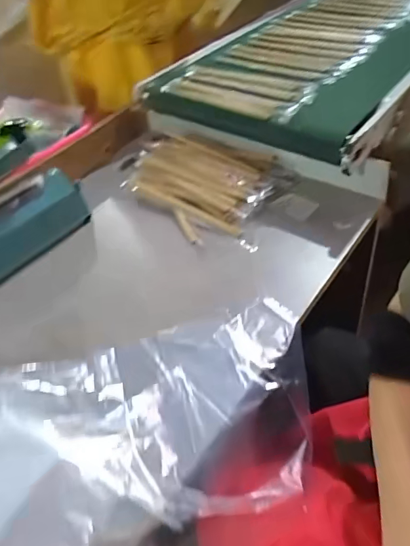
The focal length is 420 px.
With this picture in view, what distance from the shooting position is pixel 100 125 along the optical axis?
74.2 centimetres

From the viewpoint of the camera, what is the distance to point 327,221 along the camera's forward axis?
2.012 ft

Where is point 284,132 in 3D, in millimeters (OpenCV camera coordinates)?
(114, -201, 589)

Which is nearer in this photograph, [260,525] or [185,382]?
[260,525]

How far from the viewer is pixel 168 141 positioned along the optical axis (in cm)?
71.2

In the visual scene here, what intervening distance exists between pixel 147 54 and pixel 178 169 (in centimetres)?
28.8

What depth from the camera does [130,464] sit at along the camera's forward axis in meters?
0.40

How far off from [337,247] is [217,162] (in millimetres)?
237

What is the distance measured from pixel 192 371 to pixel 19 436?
17.9 centimetres

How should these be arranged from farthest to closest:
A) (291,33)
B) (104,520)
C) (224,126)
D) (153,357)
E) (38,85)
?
(38,85)
(291,33)
(224,126)
(153,357)
(104,520)

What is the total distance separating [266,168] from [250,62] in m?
0.21

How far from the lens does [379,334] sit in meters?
0.51

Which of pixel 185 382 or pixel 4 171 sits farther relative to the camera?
pixel 4 171

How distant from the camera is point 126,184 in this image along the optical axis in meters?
0.71

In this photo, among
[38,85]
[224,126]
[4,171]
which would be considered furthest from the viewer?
[38,85]

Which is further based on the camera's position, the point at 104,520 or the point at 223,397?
the point at 223,397

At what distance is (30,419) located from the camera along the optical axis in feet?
1.38

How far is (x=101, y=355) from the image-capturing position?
0.50 meters

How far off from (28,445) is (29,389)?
0.06 m

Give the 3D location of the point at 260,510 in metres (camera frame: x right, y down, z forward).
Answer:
(0.051, 0.216, 0.390)

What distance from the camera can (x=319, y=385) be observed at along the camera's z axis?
510 mm

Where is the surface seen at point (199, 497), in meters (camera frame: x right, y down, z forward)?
(-0.004, 0.203, 0.391)

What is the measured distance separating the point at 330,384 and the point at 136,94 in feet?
1.91
